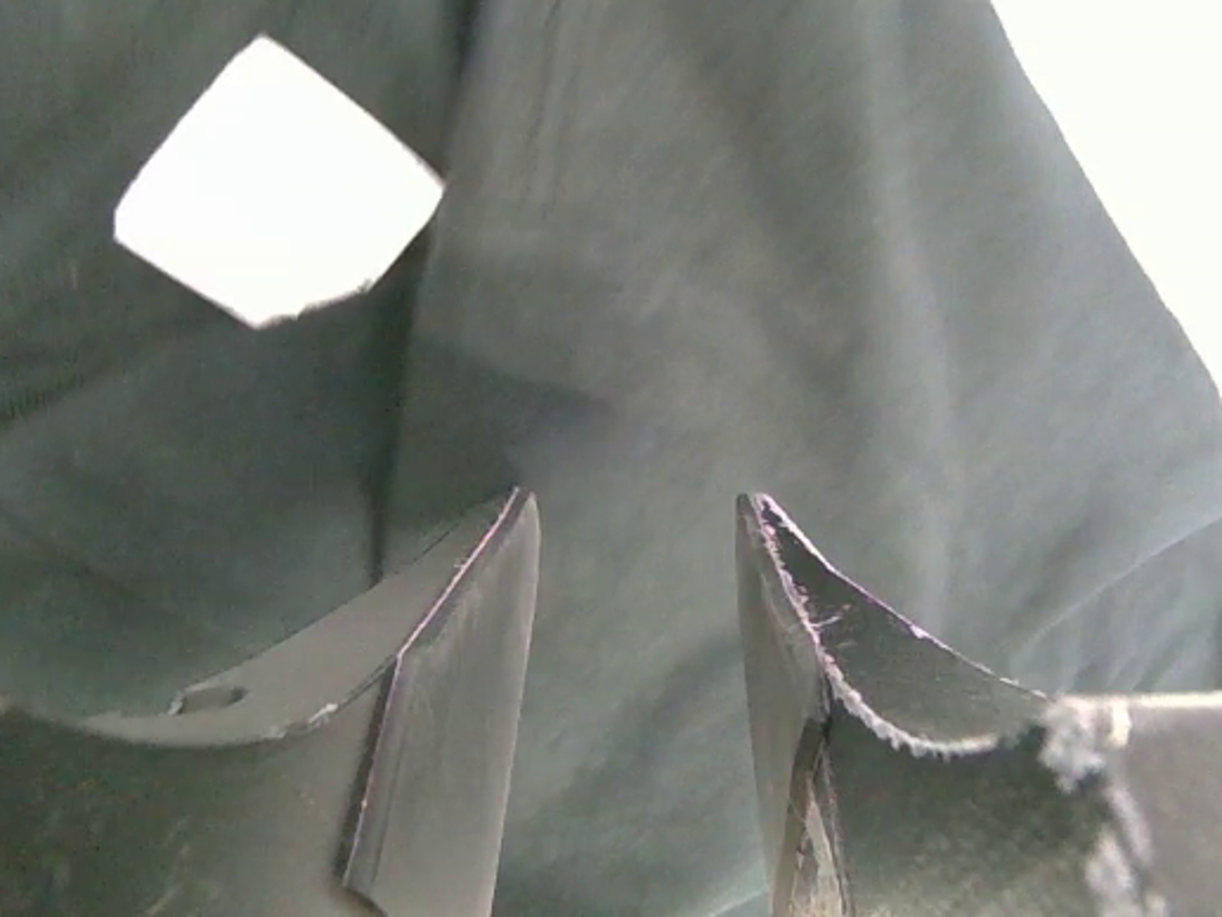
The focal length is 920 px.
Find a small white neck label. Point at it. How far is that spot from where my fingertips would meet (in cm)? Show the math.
Where the fingertips would meet: pixel (633, 510), depth ≈ 14.8 cm
Small white neck label: pixel (277, 202), depth ≈ 12.6 cm
Forward = object depth − fingertip depth = 12.6 − 14.8 = -2.2 cm
Right of the fingertips ≈ -4.8 cm
Down from the fingertips ≈ -4.6 cm
Straight-line distance = √(forward² + right² + down²) = √((-2.2)² + (-4.8)² + (-4.6)²) = 7.0 cm
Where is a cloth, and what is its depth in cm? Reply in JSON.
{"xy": [771, 232], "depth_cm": 16.6}
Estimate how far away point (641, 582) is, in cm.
17.8
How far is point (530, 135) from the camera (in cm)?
13.9
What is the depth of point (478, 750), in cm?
10.0
